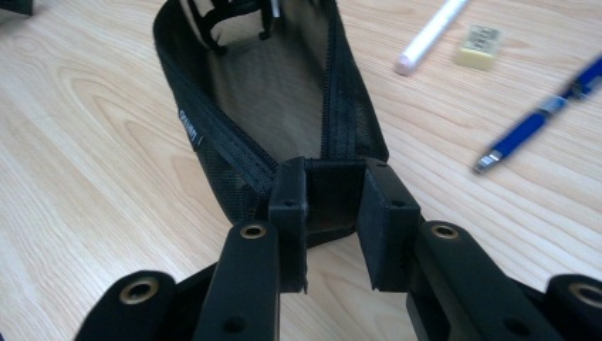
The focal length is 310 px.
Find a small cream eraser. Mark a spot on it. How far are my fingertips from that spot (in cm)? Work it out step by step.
Where the fingertips would meet: at (325, 188), depth ≈ 11.2 cm
Small cream eraser: at (477, 51), depth ≈ 21.1 cm
Forward = object depth − fingertip depth = 21.1 − 11.2 = 9.9 cm
Right of the fingertips ≈ 11.3 cm
Down from the fingertips ≈ -8.8 cm
Total distance = √(forward² + right² + down²) = √(9.9² + 11.3² + (-8.8)²) = 17.4 cm
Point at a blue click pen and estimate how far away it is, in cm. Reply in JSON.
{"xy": [517, 134], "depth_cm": 17.6}
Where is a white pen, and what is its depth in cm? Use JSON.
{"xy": [408, 60], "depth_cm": 21.7}
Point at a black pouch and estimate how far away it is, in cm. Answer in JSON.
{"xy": [261, 74], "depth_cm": 23.8}
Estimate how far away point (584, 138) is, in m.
0.180
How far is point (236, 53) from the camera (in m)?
0.253
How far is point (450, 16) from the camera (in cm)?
24.1
